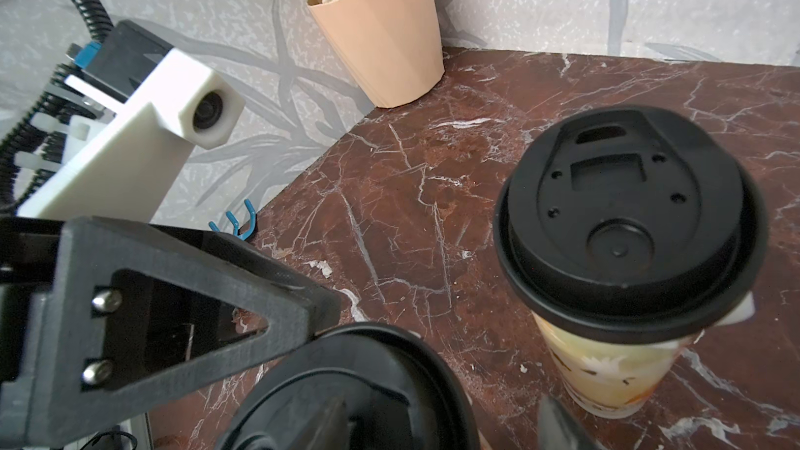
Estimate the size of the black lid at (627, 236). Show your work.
Real size ≈ 7.9 cm
Edges: (569, 330), (696, 125)
Size in pixels = sqrt((696 - 569)^2 + (330 - 125)^2) = 241 px
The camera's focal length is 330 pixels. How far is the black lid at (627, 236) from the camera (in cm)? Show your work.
Depth = focal length * real size / size in pixels = 330 * 7.9 / 241 = 10.8 cm
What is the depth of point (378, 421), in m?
0.095
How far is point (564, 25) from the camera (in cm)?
52.5
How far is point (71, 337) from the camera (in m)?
0.104
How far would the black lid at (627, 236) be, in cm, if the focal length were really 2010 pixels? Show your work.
Depth = focal length * real size / size in pixels = 2010 * 7.9 / 241 = 65.9 cm
